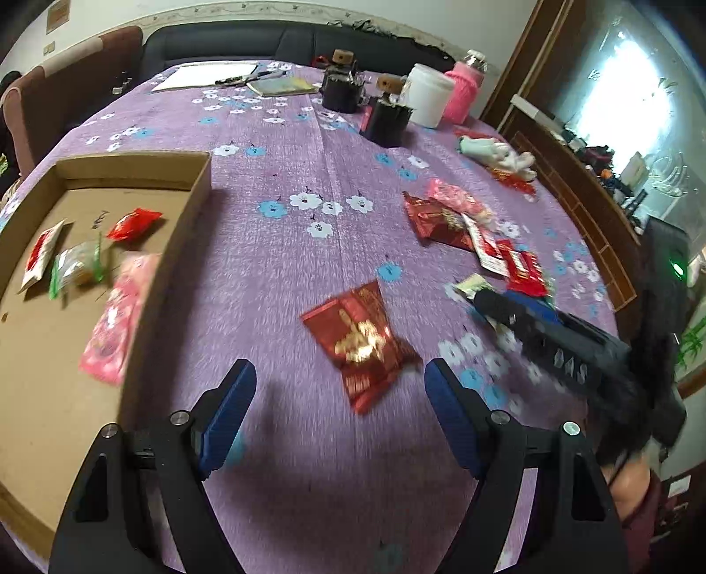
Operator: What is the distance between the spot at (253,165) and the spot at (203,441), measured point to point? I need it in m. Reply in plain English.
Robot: Straight line: 0.236 m.
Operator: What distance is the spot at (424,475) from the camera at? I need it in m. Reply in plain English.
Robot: It's about 0.124 m away.
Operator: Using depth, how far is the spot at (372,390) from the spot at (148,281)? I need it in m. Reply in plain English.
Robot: The distance is about 0.141 m.
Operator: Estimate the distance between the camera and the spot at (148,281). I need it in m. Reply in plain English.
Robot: Close to 0.129 m.
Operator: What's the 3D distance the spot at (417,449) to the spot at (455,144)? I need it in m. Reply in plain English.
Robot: Roughly 0.440 m.
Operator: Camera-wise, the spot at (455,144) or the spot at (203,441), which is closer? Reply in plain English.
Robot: the spot at (203,441)
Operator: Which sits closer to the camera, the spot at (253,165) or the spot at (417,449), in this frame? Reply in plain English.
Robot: That's the spot at (417,449).
